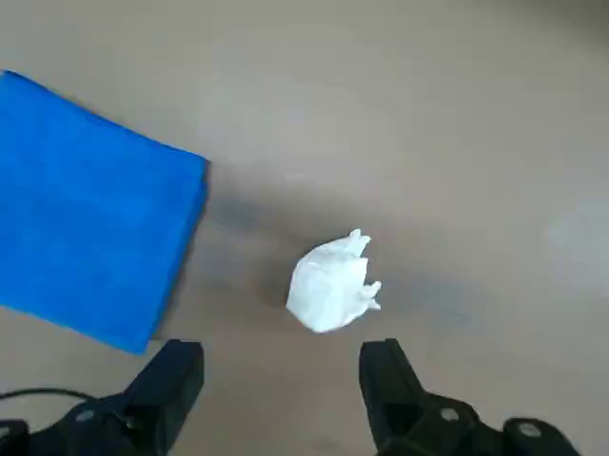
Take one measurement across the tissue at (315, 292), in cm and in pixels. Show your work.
Real span ≈ 8.2 cm
Opposite edges: (285, 306), (367, 270)
Span in pixels = √((367 − 285)² + (306 − 270)²) = 90 px
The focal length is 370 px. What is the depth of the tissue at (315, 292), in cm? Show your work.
Depth = focal length × real span ÷ span in pixels = 370 × 8.2 ÷ 90 = 33.7 cm
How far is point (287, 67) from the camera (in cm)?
32.3
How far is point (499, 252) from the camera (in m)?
0.36
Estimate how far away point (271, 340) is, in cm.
36.5
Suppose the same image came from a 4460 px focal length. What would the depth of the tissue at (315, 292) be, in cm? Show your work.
Depth = focal length × real span ÷ span in pixels = 4460 × 8.2 ÷ 90 = 406.4 cm
